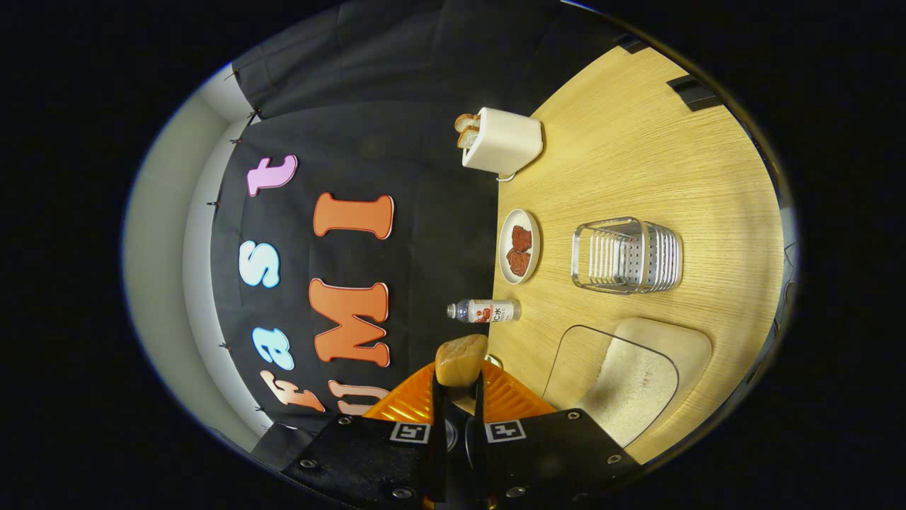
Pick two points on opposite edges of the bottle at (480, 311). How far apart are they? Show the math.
Real span ≈ 18.8 cm
Edge pixels: (446, 311), (519, 311)
Apparent span = 519 - 446 = 73 px
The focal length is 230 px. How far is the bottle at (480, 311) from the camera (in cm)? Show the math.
Distance from the camera = focal length × real span / apparent span = 230 × 18.8 / 73 = 59.2 cm
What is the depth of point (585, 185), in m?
0.345
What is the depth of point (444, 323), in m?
0.812
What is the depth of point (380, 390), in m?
0.779
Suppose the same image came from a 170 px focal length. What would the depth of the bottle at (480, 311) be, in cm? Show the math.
Distance from the camera = focal length × real span / apparent span = 170 × 18.8 / 73 = 43.8 cm
